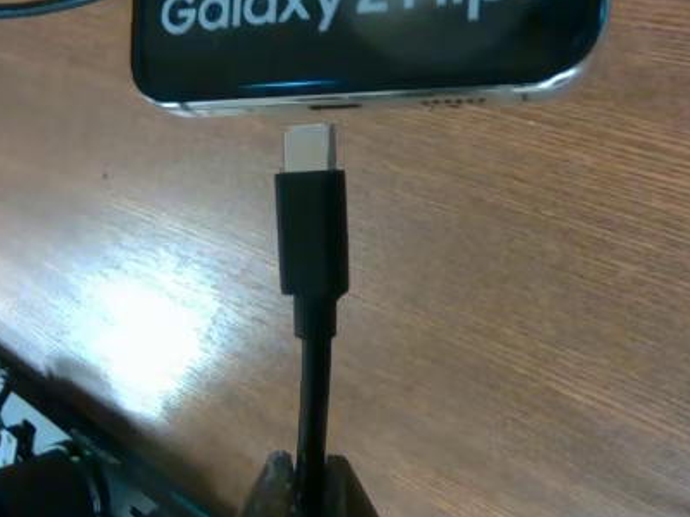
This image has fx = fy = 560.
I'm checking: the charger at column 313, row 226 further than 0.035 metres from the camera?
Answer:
Yes
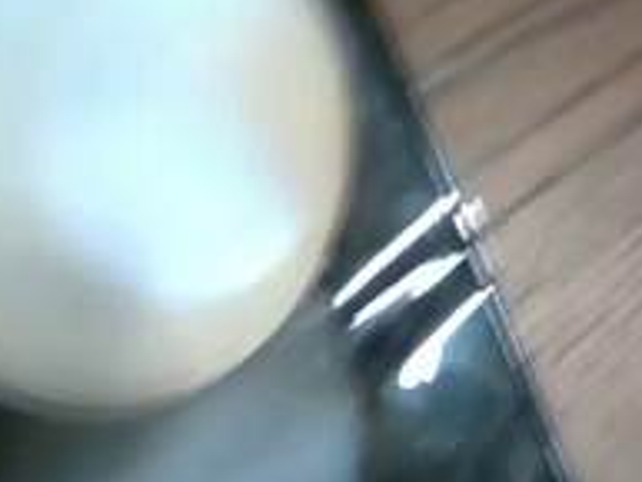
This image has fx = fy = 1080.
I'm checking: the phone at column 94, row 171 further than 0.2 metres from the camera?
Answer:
No
